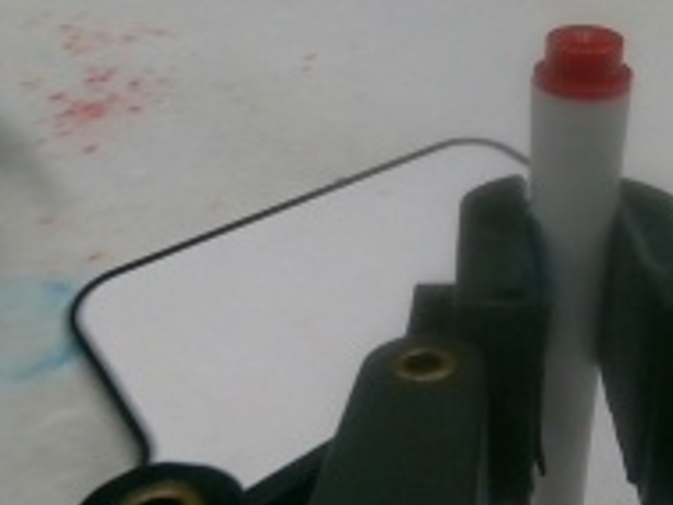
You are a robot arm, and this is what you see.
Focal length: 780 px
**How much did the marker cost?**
The photo can't tell me that.

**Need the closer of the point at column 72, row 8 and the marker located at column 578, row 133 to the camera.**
the marker located at column 578, row 133

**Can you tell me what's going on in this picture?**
A dark gripper is holding a white marker with a red end upright in front of a white board with a thin black edge, on a pale surface stained with red and blue.

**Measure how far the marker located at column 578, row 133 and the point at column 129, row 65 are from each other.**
around 0.321 m

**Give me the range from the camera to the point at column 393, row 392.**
around 0.068 m

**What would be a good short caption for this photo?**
A gripper holds a red-and-white marker near a white board.

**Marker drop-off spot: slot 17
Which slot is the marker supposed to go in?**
Slot 17.

